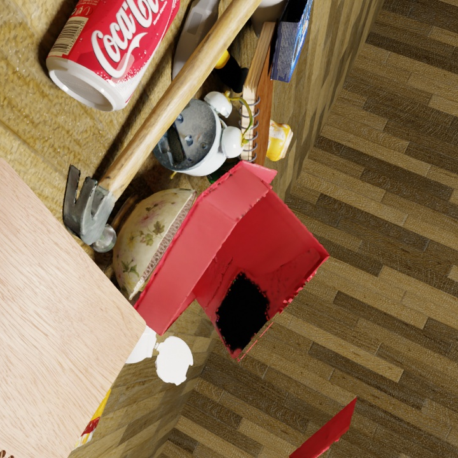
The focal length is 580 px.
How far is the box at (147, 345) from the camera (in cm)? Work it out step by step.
Edges: (137, 340), (191, 366)
True size ≈ 8.4 cm
Size in the image = √((191 − 137)² + (366 − 340)²) = 60 px
Depth = focal length × true size ÷ size in the image = 580 × 8.4 ÷ 60 = 81.2 cm
